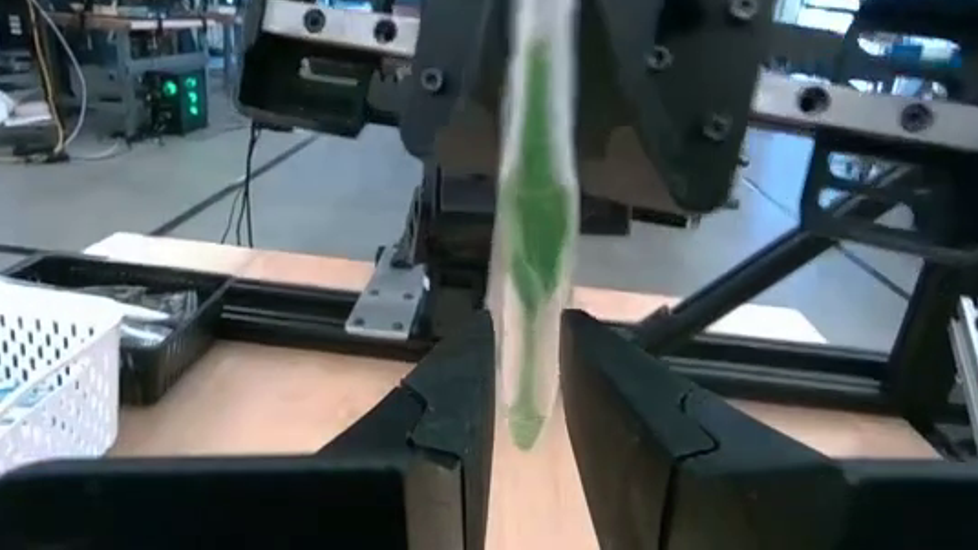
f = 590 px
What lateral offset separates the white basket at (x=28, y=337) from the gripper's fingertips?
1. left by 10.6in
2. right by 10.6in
1. left by 10.6in
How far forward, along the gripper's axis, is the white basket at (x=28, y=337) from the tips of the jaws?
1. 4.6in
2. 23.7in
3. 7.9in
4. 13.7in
3. 7.9in
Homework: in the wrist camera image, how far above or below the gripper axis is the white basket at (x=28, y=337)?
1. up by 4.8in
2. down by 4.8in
2. down by 4.8in
